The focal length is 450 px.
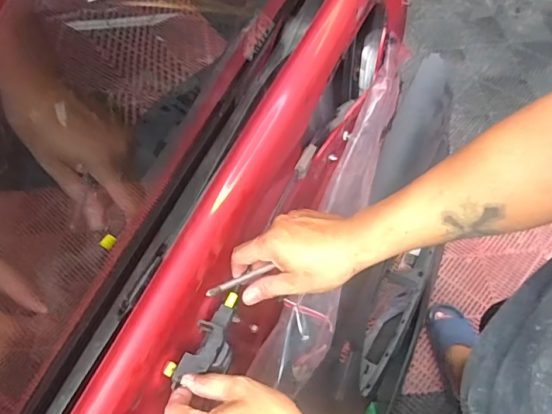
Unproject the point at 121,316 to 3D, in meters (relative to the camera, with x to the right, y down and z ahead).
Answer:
(-0.140, 0.099, 0.419)

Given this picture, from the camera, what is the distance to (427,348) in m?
1.323

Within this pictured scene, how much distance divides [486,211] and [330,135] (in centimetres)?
34.9

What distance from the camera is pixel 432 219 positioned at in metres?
0.400

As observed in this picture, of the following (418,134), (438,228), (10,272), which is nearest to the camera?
(438,228)

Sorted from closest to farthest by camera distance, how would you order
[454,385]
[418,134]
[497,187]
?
[497,187] < [418,134] < [454,385]

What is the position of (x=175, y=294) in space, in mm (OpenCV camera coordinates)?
(-100, 88, 459)

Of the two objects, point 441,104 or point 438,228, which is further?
point 441,104

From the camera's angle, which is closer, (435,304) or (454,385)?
(454,385)

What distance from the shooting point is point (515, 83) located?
1.916 meters

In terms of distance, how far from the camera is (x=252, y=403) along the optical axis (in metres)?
0.393

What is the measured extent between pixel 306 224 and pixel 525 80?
1.863m

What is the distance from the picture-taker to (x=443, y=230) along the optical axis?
1.321ft

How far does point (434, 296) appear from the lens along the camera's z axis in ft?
4.646

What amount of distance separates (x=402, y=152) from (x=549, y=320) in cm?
60.9

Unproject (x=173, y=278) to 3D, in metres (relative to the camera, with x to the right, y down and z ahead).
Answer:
(-0.102, 0.072, 0.459)

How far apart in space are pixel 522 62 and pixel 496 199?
1974 millimetres

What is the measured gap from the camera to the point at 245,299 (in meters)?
0.488

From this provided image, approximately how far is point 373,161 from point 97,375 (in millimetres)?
529

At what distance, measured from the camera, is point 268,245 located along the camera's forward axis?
1.508 feet

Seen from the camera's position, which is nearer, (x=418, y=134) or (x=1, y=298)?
(x=1, y=298)

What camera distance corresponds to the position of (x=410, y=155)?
37.07 inches

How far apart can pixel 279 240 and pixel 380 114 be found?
0.377 metres
